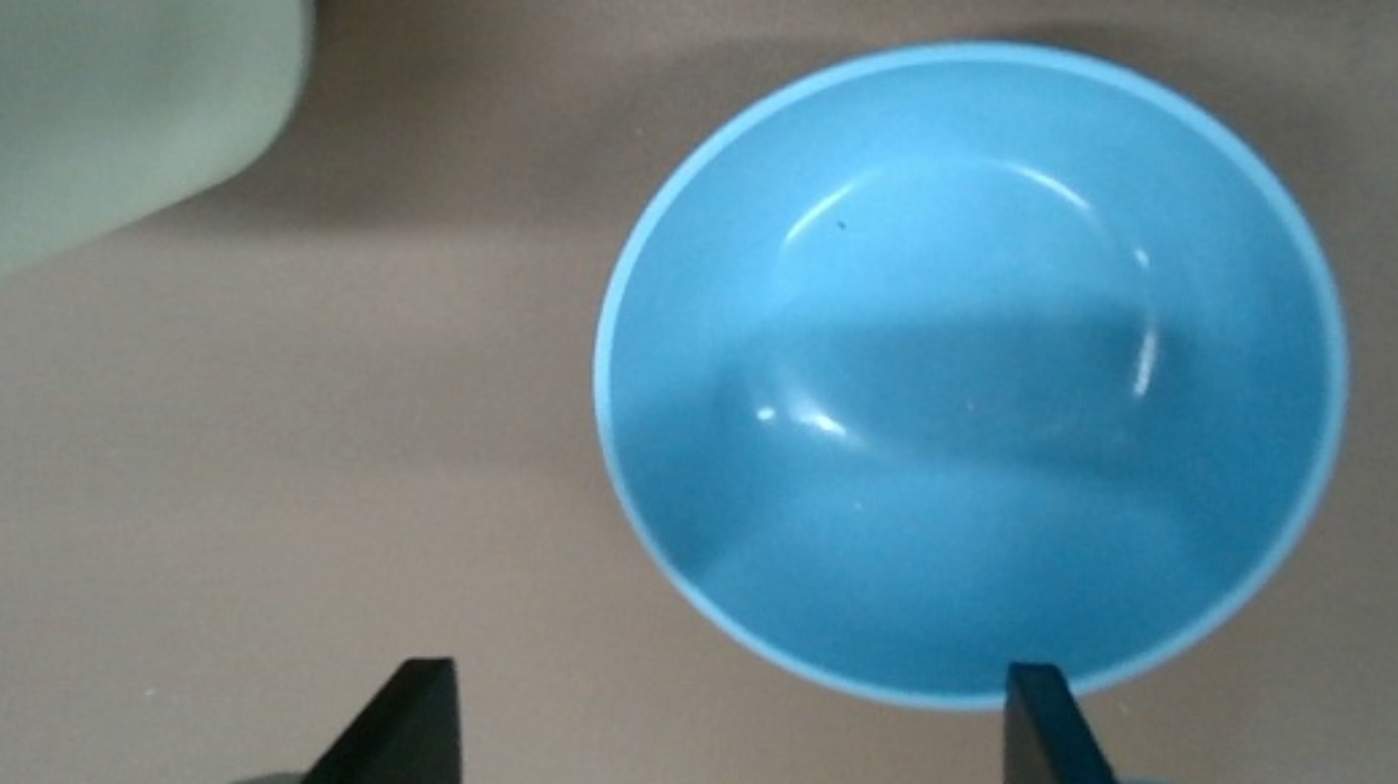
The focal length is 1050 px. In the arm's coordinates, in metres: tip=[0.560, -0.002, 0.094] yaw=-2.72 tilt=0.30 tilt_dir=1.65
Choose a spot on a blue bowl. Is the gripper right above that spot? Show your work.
Blue bowl: at (969, 352)
Going straight down, the gripper lands at: (777, 516)
Error right in the picture ≈ 0.041 m
Error up in the picture ≈ 0.029 m
Picture right, in the arm's axes = (cos(yaw), sin(yaw)) = (cos(-2.72), sin(-2.72)) = (-0.912, -0.409)
Picture up, in the arm's axes = (-sin(yaw), cos(yaw)) = (0.409, -0.912)
Move = error right × picture right + error up × picture up = 0.041 × (-0.912, -0.409) + 0.029 × (0.409, -0.912) = (-0.026, -0.043) m
New position = tip + move = (0.560, -0.002) + (-0.026, -0.043) = (0.534, -0.045) m
Length of the move = √((-0.026)² + (-0.043)²) = 0.050 m
Lined up (within 0.02 m)? 0.050 ≥ 0.02, so no
